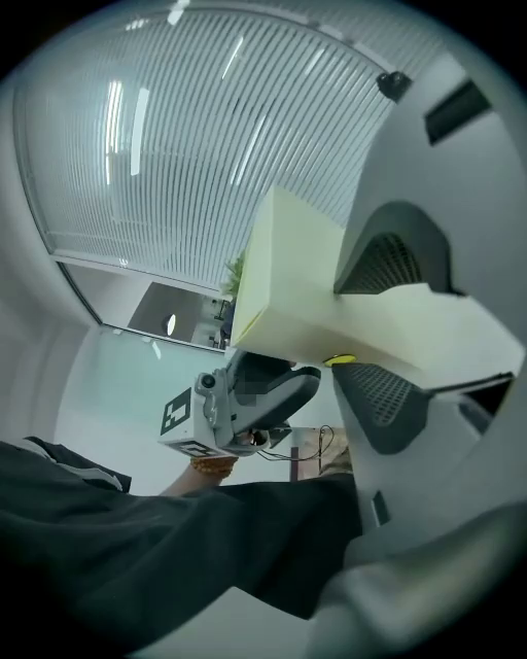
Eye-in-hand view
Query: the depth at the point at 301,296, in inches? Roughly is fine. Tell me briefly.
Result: About 4 in from the camera.
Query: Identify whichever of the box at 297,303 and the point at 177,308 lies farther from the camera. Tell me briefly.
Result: That's the point at 177,308.
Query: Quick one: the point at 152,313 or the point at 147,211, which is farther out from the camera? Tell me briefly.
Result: The point at 152,313, I'd say.
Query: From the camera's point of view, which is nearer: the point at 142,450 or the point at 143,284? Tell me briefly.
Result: The point at 142,450 is closer to the camera.
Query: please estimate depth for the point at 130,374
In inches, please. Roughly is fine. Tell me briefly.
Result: The depth is 47 in.
